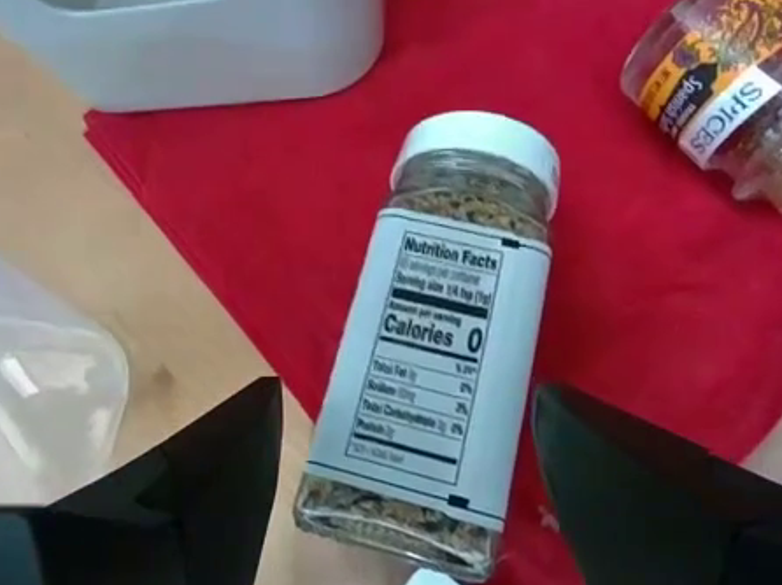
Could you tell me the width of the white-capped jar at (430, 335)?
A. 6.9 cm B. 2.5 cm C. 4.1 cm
C.
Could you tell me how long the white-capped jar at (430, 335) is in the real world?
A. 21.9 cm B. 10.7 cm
B.
